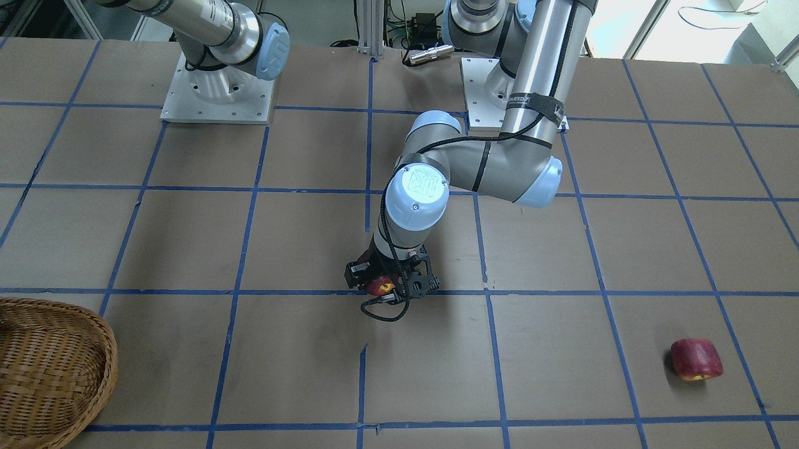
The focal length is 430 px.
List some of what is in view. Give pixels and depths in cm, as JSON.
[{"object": "aluminium frame post", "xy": [371, 12], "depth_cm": 108.7}]
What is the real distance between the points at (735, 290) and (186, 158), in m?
1.217
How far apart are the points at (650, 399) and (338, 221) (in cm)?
68.1
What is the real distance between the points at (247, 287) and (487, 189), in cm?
51.0
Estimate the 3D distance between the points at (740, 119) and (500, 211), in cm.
74.5
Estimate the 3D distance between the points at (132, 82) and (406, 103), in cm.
69.5
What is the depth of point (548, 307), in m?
0.858
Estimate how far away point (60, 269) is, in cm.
84.4
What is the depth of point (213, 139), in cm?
103.1
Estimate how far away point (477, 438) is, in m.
0.734
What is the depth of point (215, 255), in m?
0.875
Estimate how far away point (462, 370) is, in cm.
79.0
